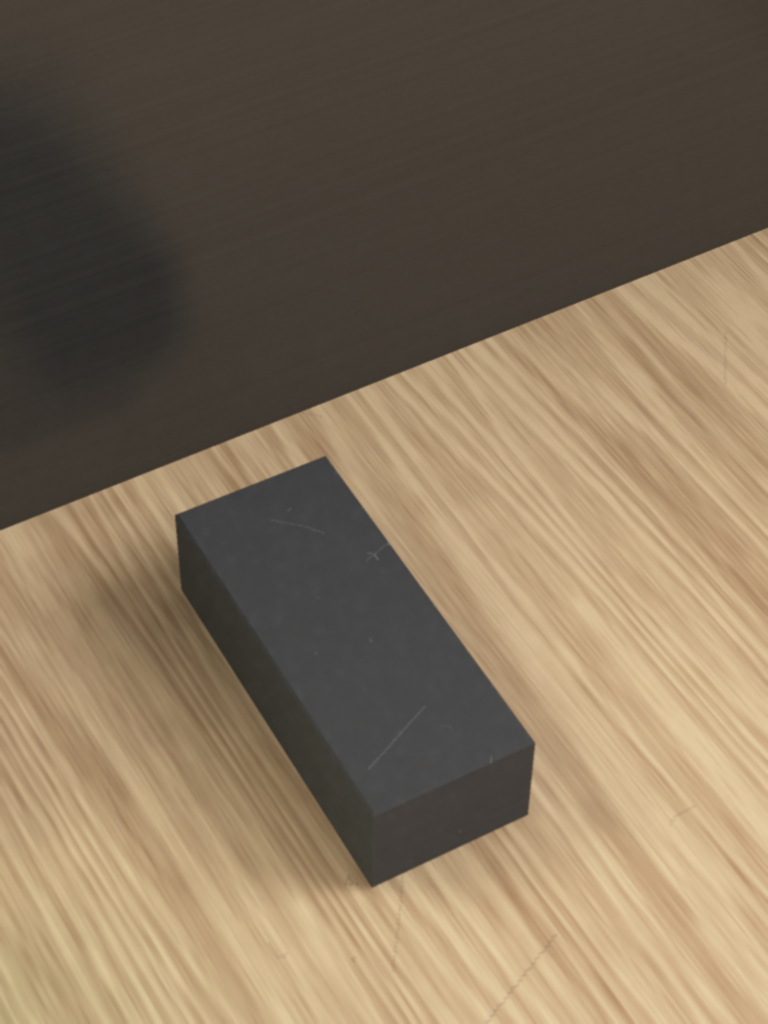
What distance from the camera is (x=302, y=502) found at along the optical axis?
51.3cm

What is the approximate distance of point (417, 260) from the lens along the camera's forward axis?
555mm

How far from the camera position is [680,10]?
542 millimetres

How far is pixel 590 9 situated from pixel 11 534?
186 mm

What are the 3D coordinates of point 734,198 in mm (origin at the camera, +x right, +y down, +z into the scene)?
(94, -84, 603)

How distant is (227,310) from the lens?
0.532 m

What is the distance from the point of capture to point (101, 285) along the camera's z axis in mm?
506

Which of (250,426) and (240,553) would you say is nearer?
(240,553)

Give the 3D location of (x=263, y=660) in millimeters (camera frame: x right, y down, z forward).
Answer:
(-26, 32, 488)

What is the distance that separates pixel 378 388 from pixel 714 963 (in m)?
0.181

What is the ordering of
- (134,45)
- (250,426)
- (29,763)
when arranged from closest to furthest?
(134,45)
(29,763)
(250,426)

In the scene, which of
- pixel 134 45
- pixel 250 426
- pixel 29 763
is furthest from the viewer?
pixel 250 426

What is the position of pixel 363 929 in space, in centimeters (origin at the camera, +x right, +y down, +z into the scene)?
(-0.4, 8.7, 47.1)

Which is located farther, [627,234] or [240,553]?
[627,234]

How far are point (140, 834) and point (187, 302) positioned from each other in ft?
0.408

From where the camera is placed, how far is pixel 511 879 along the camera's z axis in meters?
0.479

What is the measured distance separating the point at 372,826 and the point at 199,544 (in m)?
0.082

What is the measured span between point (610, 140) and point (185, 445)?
13.0 cm

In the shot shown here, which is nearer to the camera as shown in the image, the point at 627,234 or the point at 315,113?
the point at 315,113

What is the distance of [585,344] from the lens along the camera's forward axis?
58.8 centimetres

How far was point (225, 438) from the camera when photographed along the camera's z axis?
0.563 meters

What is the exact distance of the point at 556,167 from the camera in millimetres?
558

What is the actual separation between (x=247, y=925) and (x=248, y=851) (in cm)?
1.8
